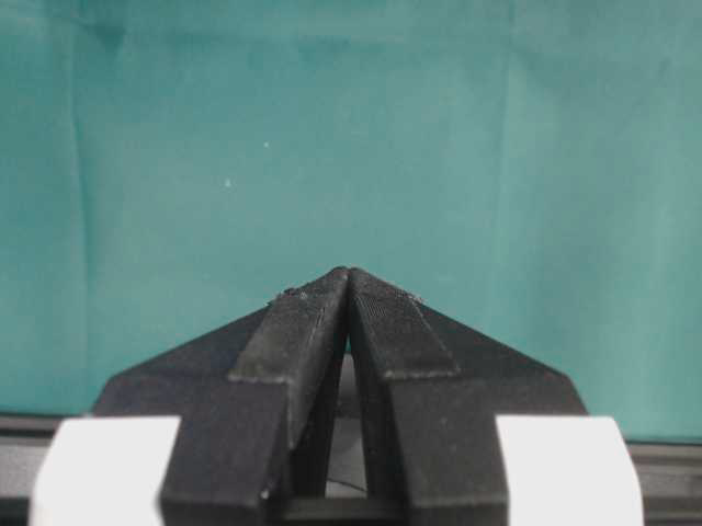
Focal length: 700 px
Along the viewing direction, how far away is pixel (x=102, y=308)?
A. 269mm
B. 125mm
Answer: A.
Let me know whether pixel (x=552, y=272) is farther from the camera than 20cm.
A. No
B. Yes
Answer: B.
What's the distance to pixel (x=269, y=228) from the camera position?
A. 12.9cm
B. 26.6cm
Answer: B.
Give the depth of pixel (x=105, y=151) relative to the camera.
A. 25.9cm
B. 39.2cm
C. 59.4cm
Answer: A.
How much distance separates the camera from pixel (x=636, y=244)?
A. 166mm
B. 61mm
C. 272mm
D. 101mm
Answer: C.
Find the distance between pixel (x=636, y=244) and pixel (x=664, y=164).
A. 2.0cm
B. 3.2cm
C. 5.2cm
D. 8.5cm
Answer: B.
